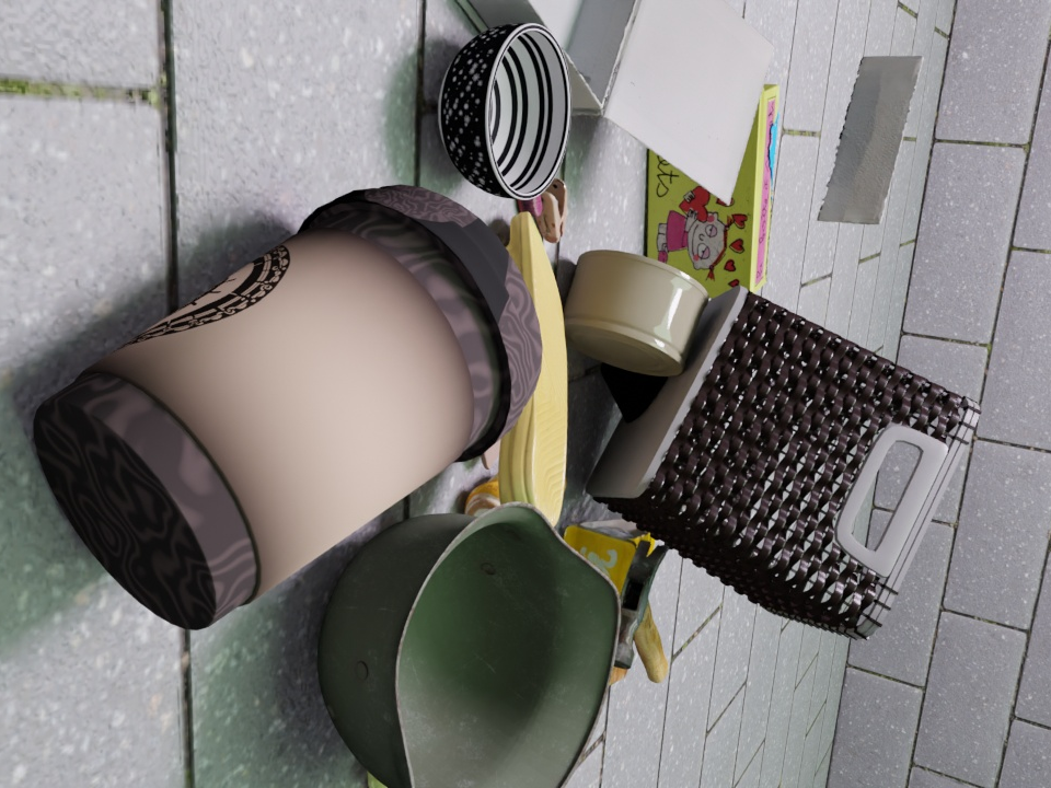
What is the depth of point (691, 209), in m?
1.026
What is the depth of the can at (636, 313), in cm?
93.3
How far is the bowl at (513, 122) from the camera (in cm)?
72.3
